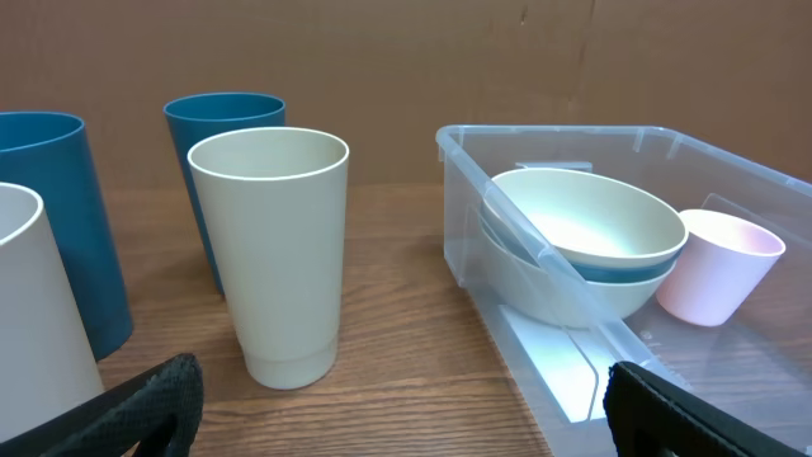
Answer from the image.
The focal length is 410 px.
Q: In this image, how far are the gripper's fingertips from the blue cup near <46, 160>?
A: Distance is 0.26 m.
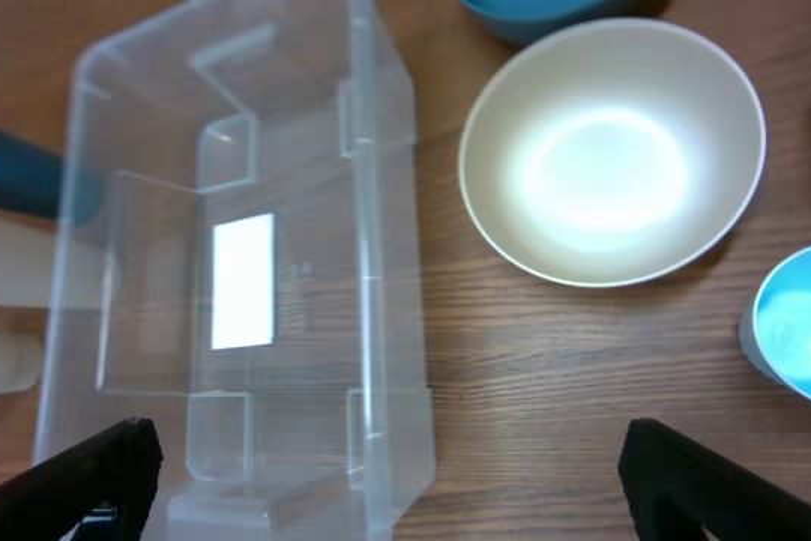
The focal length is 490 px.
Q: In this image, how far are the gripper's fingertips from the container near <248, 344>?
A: Distance is 0.38 m.
